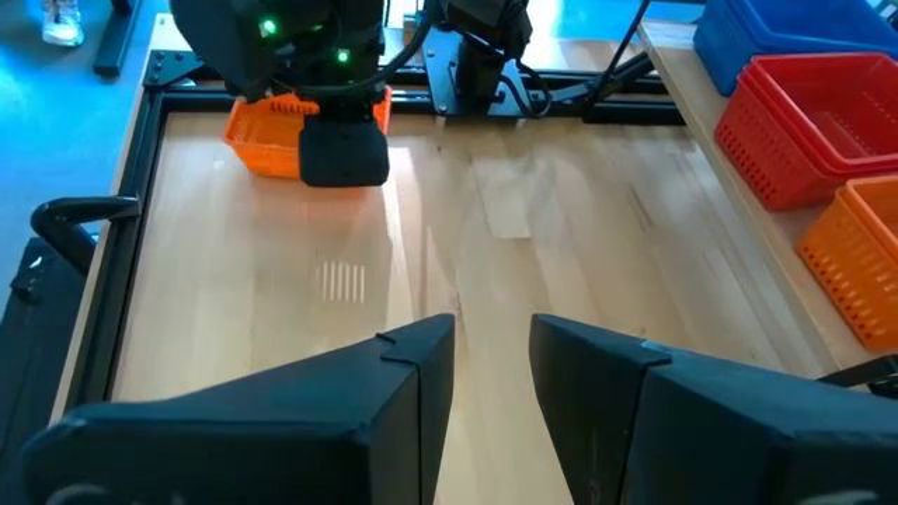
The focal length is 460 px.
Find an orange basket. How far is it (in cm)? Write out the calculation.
Position in the image: (849, 243)
Endpoints: (848, 184), (848, 321)
Size in pixels = 321 - 184 = 137 px
Real size: about 9.8 cm
Depth = focal length * real size / size in pixels = 460 * 9.8 / 137 = 32.9 cm
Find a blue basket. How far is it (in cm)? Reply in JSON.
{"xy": [747, 27], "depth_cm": 40.7}
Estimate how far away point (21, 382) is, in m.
0.352
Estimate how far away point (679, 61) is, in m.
0.471
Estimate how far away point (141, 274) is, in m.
0.416
